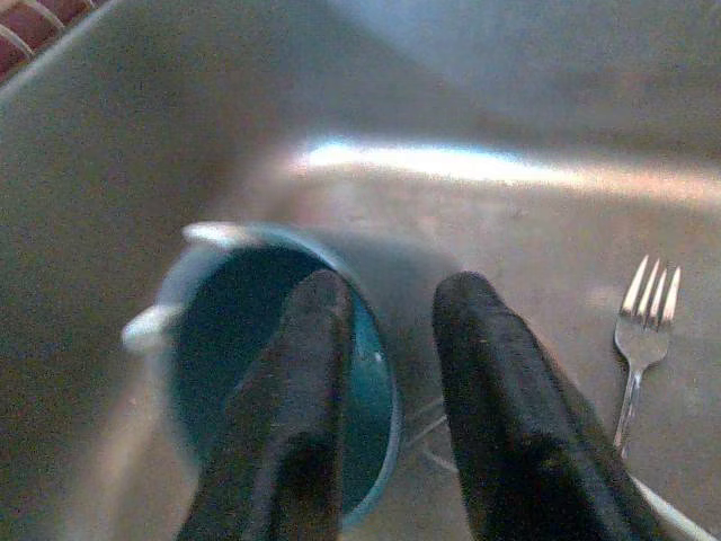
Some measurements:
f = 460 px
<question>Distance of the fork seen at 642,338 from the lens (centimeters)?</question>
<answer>22cm</answer>
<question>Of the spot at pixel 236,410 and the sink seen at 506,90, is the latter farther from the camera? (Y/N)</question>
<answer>Y</answer>
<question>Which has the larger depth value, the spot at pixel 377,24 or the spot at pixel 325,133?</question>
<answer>the spot at pixel 325,133</answer>
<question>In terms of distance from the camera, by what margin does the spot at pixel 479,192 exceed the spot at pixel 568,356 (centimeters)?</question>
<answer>5cm</answer>
